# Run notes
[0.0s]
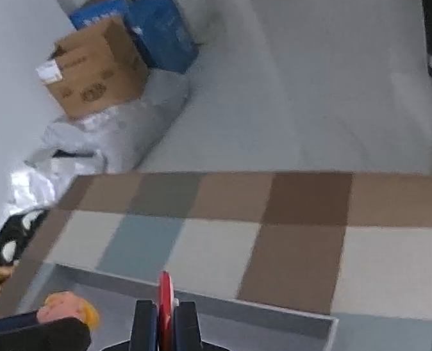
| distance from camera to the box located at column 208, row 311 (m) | 0.197 |
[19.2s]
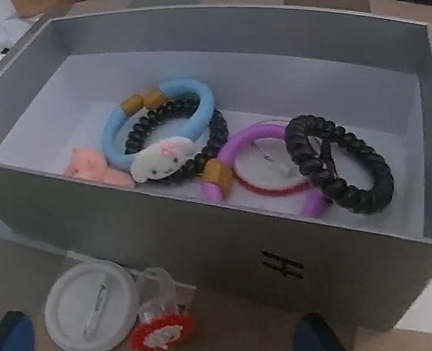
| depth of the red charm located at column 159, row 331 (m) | 0.124 |
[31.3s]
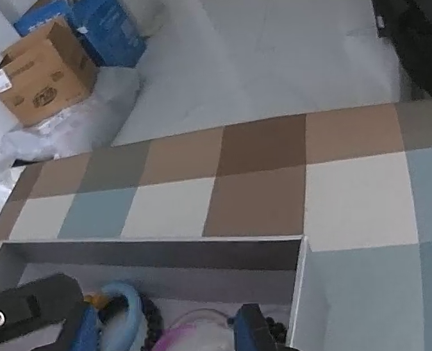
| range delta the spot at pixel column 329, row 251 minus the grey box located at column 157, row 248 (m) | 0.028 |
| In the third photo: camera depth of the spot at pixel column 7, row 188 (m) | 0.999 |
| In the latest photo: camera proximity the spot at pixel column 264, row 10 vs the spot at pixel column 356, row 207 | spot at pixel column 356, row 207 |
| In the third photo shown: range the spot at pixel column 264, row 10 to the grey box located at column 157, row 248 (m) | 1.330 |
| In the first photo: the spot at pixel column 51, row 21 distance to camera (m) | 1.187 |
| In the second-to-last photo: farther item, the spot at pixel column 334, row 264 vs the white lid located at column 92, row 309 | white lid located at column 92, row 309 |
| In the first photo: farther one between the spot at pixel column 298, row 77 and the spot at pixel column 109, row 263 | spot at pixel column 298, row 77 |
